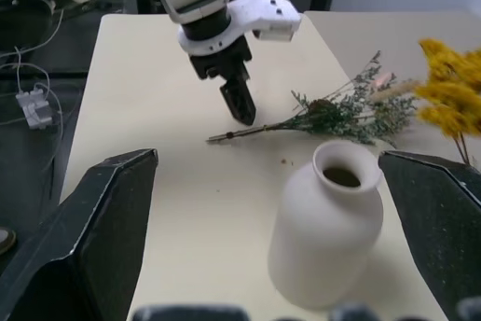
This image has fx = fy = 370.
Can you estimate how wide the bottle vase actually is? 7.7 cm
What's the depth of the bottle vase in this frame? 25.7 cm
